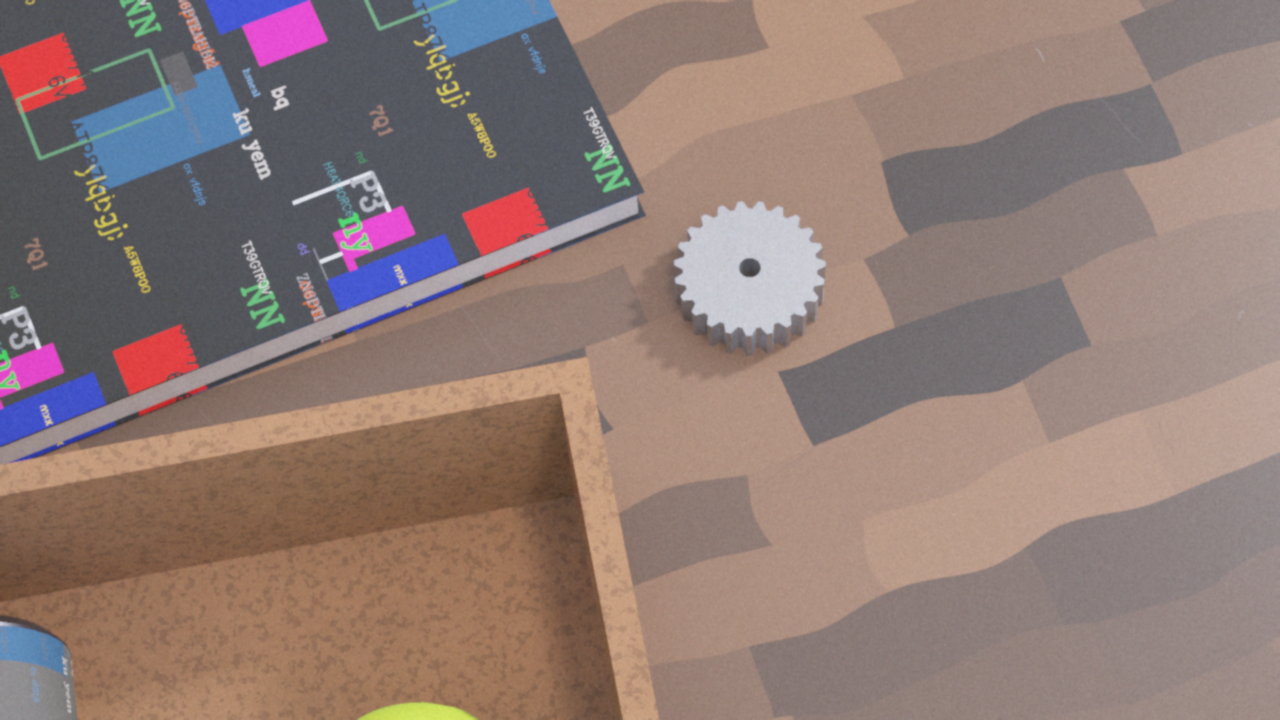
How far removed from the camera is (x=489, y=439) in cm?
80.9

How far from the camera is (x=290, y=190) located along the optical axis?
889 mm

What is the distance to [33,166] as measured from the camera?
35.27 inches

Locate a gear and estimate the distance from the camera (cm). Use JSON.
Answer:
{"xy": [749, 278], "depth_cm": 87.2}

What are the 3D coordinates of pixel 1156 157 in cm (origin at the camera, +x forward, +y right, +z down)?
(90.1, 16.1, -6.3)

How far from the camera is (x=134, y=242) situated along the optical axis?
2.897 ft

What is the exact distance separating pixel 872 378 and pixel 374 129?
6.81 inches

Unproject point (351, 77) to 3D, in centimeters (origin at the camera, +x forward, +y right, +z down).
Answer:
(90.6, -9.0, -8.9)

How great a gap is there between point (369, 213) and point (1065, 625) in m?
0.24

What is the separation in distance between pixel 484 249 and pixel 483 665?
12.9cm

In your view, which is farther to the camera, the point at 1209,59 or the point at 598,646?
the point at 1209,59

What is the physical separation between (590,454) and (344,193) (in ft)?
0.50

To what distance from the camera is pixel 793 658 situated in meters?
0.83

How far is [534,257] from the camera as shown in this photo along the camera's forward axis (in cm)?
89.3

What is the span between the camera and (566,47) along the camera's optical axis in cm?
90.8

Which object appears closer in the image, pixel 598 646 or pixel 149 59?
pixel 598 646

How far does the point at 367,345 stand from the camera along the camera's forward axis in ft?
2.90
